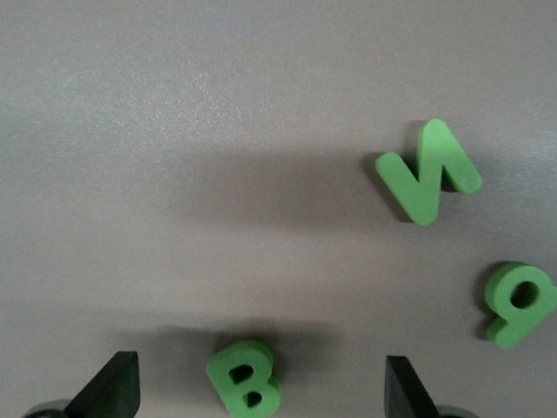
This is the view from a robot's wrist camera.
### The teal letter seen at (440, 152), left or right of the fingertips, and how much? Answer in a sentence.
Relative to the jaws, the side-to-side position of the teal letter seen at (440, 152) is 6.7 cm to the right.

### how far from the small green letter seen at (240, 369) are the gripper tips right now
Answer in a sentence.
The small green letter seen at (240, 369) sits 1.2 cm from the gripper's fingertips.

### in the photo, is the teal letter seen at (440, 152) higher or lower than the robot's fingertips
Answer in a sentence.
The teal letter seen at (440, 152) is higher in the photo.

